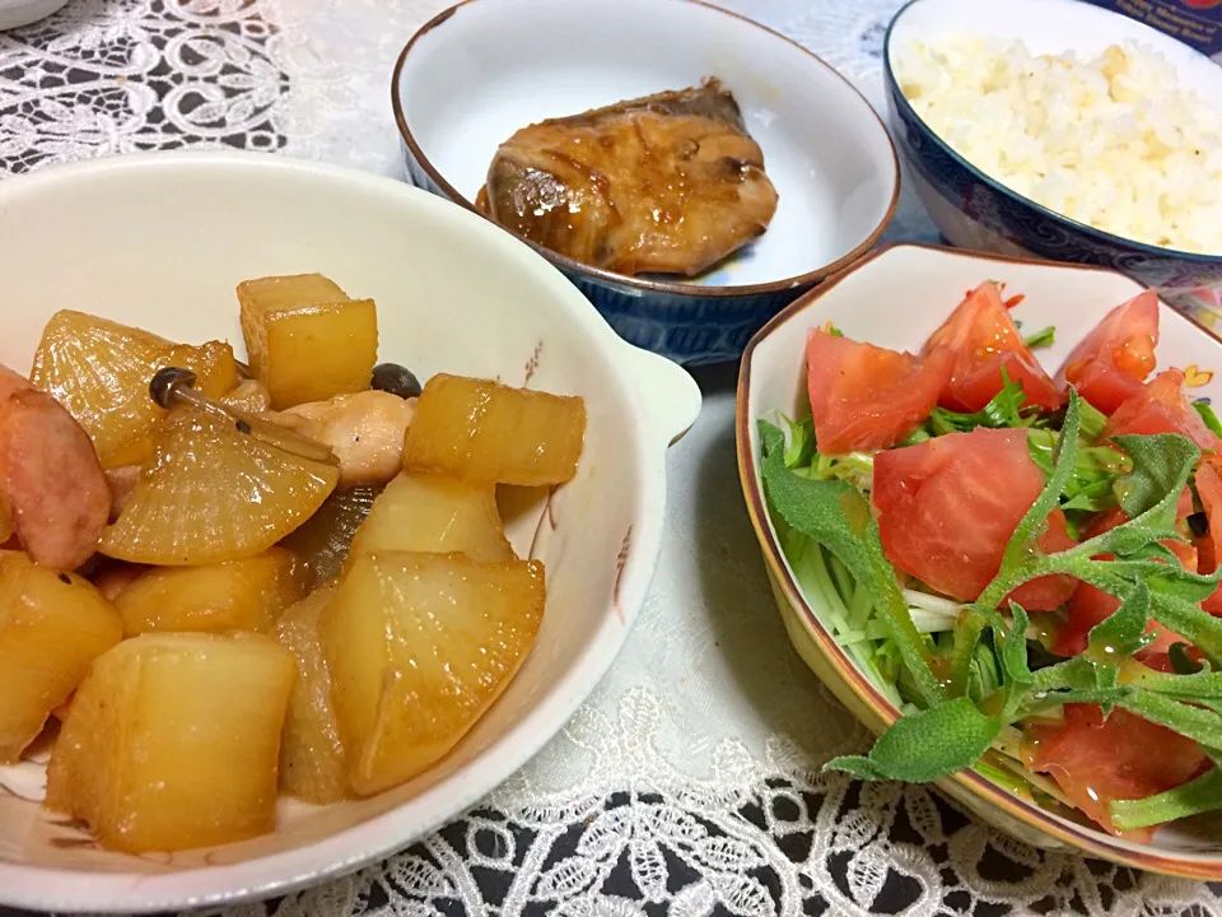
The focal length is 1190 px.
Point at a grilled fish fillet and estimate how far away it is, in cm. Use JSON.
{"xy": [637, 184], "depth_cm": 31.5}
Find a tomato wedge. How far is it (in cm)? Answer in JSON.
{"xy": [962, 512], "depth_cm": 23.7}
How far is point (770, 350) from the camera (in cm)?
25.6
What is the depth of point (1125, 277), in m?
0.298
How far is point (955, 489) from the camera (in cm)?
23.8
